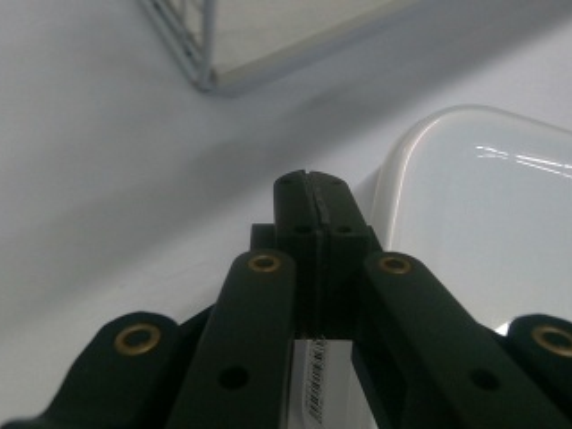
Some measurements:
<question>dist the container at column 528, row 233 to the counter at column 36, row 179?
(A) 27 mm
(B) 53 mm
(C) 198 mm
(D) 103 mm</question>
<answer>C</answer>
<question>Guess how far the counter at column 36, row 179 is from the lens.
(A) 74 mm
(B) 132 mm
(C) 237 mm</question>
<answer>B</answer>
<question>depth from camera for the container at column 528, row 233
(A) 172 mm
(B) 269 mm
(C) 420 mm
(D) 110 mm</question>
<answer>A</answer>
